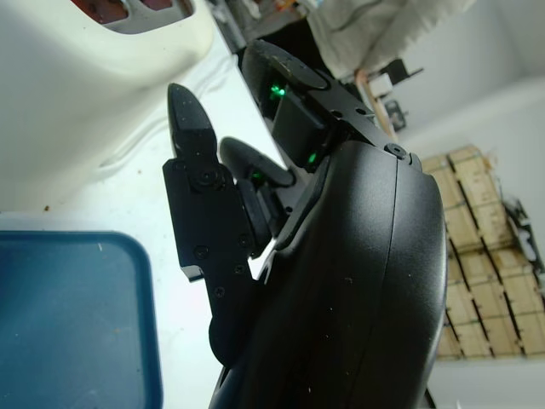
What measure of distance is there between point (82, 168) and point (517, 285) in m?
4.09

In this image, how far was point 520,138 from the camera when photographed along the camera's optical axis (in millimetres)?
2879

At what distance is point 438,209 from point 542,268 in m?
4.00

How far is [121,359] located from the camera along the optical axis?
0.19 m

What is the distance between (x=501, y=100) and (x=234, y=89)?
3920 mm

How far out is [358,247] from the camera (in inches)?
2.47

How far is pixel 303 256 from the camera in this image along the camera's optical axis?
0.06 meters

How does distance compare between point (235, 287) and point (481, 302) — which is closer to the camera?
point (235, 287)

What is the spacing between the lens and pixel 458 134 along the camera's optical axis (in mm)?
3249

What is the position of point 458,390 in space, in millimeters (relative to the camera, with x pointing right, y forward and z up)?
(2400, 3103, -2352)

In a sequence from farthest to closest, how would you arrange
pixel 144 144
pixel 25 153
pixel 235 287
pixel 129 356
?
pixel 144 144
pixel 129 356
pixel 25 153
pixel 235 287

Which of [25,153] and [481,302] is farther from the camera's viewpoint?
[481,302]

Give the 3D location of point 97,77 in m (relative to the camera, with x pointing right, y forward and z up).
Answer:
(-0.060, 0.090, 0.044)

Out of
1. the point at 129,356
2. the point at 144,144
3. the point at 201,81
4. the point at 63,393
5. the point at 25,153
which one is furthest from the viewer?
the point at 201,81

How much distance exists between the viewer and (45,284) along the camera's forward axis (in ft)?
0.57

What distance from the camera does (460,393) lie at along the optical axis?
3.09m

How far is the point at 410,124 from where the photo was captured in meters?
3.57

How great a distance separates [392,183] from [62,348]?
8.70 inches

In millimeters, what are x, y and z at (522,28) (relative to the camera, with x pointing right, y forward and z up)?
(2996, 2831, 2017)

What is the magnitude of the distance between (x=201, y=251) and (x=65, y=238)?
0.595 ft

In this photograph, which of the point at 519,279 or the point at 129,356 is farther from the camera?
the point at 519,279

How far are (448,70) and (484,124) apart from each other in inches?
33.40

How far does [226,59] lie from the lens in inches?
20.34
